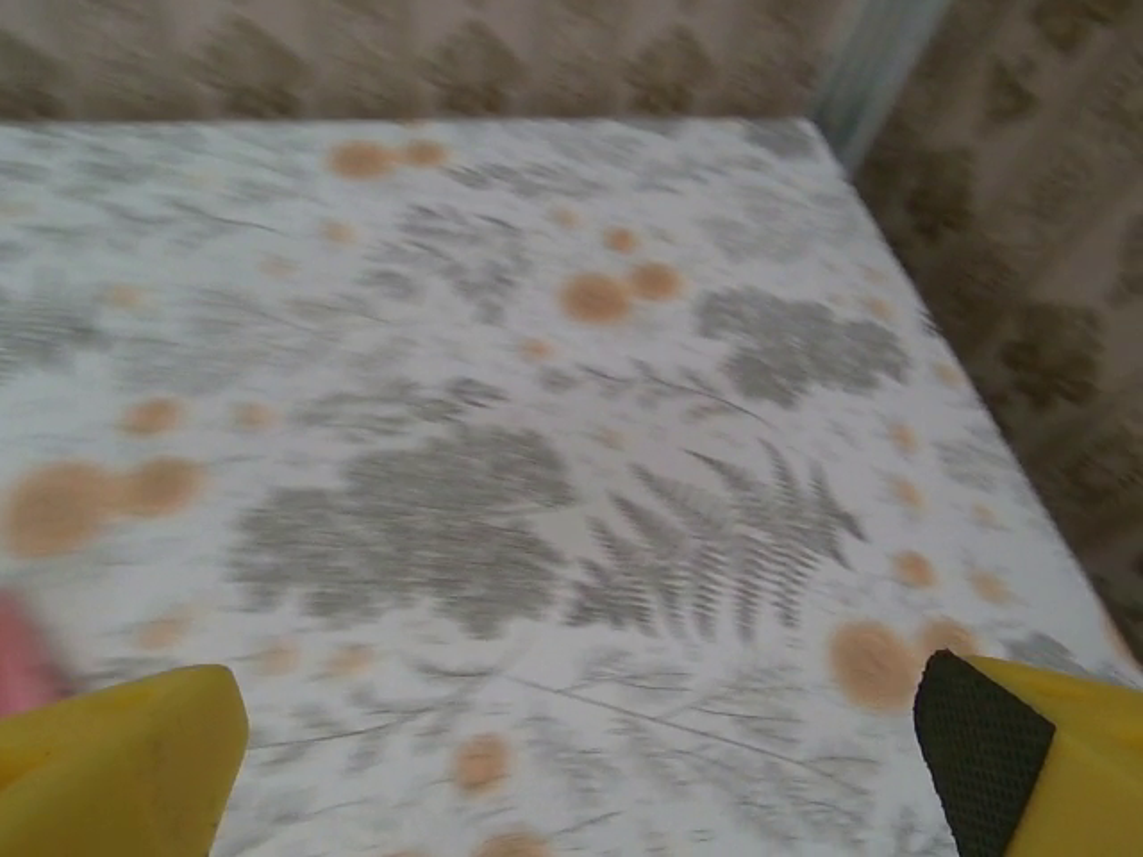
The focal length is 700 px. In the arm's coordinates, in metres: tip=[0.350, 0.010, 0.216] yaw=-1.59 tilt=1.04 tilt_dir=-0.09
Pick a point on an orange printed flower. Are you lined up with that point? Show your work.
Orange printed flower: pixel (483, 759)
Going straight down, the gripper lands at: (517, 825)
Error right in the picture ≈ -0.014 m
Error up in the picture ≈ 0.023 m
Picture right, in the arm's axes = (cos(yaw), sin(yaw)) = (cos(-1.59), sin(-1.59)) = (-0.019, -1.000)
Picture up, in the arm's axes = (-sin(yaw), cos(yaw)) = (1.000, -0.019)
Move = error right × picture right + error up × picture up = -0.014 × (-0.019, -1.000) + 0.023 × (1.000, -0.019) = (0.023, 0.014) m
Target = tip + move = (0.350, 0.010) + (0.023, 0.014) = (0.373, 0.024) m
Distance to move = √(0.023² + 0.014²) = 0.027 m
Lined up (within 0.02 m)? 0.027 ≥ 0.02, so no
